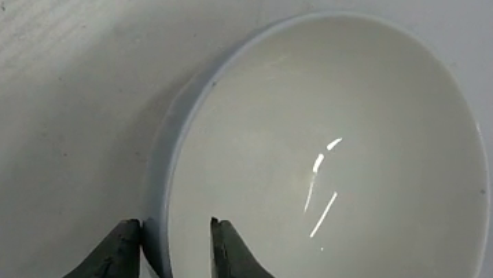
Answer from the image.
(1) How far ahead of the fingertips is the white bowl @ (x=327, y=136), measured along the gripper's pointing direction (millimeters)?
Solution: 52 mm from the fingertips.
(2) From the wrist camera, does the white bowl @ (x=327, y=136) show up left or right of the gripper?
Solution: My answer: right.
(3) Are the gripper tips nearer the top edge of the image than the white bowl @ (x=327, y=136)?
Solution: No.
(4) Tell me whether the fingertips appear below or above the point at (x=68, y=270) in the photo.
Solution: The fingertips appear above the point at (x=68, y=270) in the photo.
